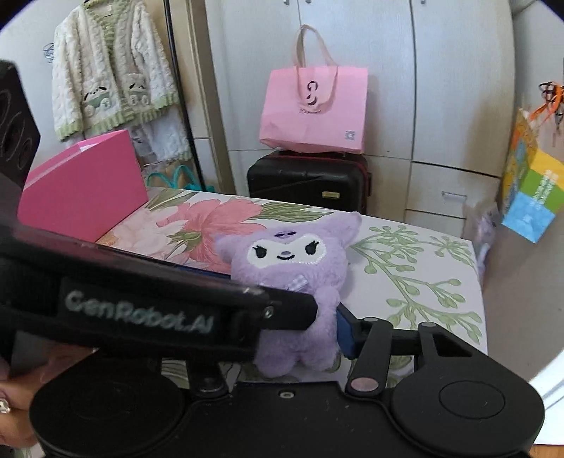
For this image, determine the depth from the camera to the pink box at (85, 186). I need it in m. Close to 0.238m.
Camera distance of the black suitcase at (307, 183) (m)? It's 0.711m away.
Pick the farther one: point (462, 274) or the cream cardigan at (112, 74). I'd go with the cream cardigan at (112, 74).
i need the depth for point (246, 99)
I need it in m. Its depth is about 0.830m.
